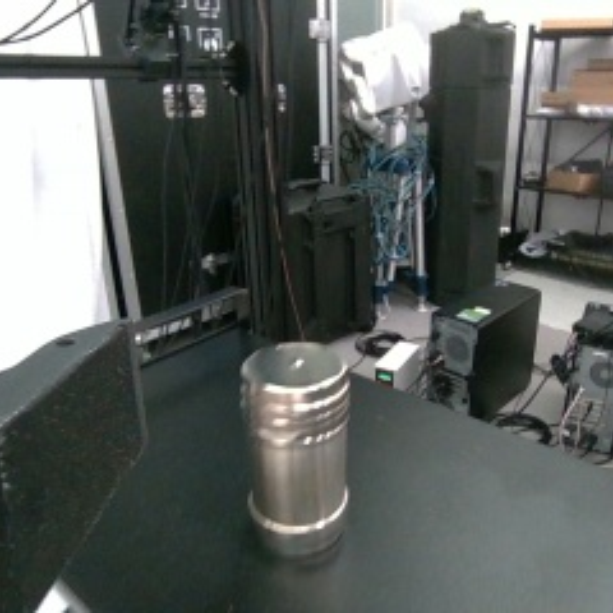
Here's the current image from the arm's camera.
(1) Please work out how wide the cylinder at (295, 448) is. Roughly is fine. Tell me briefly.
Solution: The cylinder at (295, 448) has a width of 4 centimetres.
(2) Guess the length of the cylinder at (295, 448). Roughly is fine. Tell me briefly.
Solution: Physically, the cylinder at (295, 448) is about 9 centimetres in length.
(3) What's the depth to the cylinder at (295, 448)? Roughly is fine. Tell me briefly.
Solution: In camera coordinates, the cylinder at (295, 448) has a depth of 21 centimetres.
